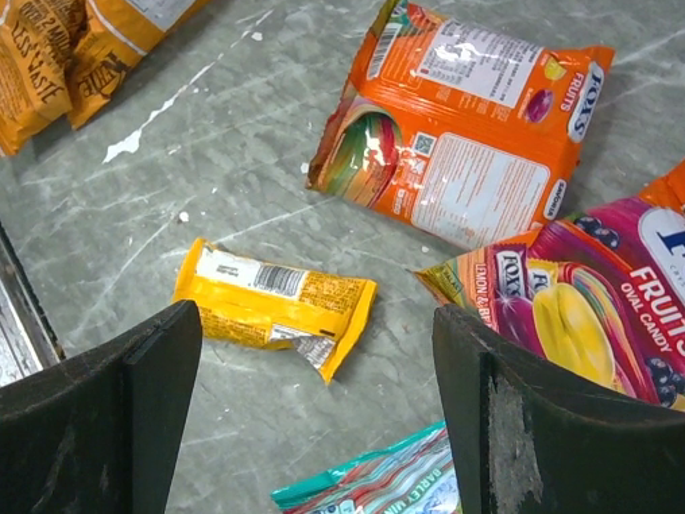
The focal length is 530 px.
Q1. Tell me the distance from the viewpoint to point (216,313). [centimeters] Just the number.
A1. 33.2

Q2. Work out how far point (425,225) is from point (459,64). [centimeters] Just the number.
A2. 9.3

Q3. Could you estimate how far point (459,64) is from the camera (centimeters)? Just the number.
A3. 29.6

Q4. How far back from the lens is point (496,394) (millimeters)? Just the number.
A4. 96

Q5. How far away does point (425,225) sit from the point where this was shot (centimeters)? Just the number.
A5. 31.0

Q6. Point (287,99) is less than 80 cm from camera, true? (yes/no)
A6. yes

